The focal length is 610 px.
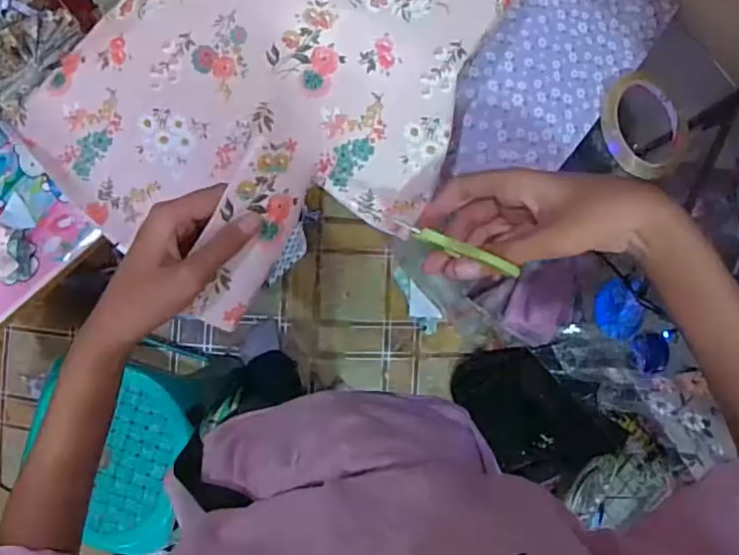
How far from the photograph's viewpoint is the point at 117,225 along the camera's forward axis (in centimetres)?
42.3

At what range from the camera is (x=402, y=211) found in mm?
440

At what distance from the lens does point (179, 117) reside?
416 mm

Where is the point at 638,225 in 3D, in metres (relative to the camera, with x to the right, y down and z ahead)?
(0.165, -0.024, 0.348)

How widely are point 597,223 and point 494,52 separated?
229mm

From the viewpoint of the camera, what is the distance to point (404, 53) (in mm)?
403

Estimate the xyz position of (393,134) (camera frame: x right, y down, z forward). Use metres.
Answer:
(0.018, -0.099, 0.421)

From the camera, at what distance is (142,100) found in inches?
16.06

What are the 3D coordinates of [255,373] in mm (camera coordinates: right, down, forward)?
(-254, 224, 1387)

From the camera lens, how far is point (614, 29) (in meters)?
0.538

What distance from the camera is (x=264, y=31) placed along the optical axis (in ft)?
1.304

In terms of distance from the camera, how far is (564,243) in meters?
0.359

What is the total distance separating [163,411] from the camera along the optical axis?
0.891 metres

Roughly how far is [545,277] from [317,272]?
28.07 inches
